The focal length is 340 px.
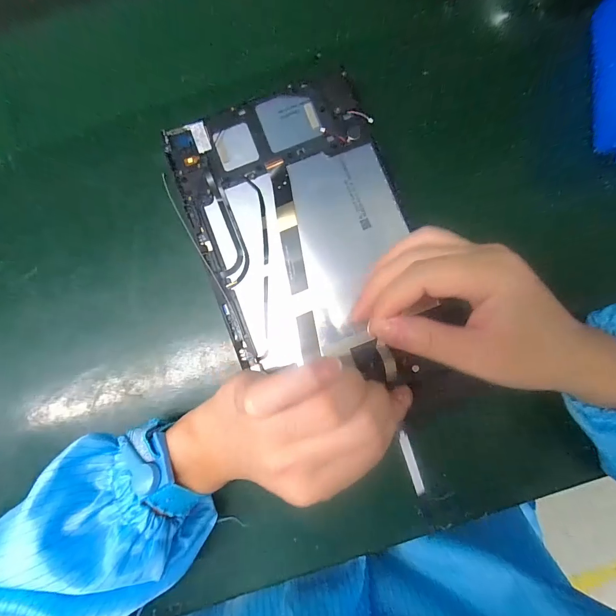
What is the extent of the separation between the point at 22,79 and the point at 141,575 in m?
0.678

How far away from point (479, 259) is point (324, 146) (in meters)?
0.148

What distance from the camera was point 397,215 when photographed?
24.7cm

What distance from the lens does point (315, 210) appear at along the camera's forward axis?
254 millimetres

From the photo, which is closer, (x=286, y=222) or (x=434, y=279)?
(x=434, y=279)

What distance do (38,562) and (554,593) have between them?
289 millimetres

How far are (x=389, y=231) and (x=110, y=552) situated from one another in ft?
0.846

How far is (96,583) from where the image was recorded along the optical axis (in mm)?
176

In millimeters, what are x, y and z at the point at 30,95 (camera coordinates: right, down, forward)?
(-430, -328, 530)

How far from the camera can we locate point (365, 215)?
25.1 cm

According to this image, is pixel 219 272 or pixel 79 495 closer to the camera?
pixel 79 495

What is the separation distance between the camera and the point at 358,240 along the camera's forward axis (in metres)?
0.251

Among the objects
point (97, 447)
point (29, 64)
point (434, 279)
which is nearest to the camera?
point (434, 279)

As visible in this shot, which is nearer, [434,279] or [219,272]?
[434,279]

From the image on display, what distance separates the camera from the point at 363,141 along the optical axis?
0.832 feet

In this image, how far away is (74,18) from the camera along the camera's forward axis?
20.00 inches

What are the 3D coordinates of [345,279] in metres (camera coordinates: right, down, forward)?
(0.027, -0.021, 0.249)

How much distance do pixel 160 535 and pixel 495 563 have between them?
0.715ft

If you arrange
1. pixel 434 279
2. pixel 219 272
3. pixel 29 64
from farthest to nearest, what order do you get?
pixel 29 64, pixel 219 272, pixel 434 279

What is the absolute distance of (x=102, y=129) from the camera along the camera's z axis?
62.7 centimetres

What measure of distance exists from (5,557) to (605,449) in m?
0.331

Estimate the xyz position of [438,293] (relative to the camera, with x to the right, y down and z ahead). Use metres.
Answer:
(0.067, -0.008, 0.177)

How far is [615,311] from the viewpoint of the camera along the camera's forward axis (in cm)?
21.9
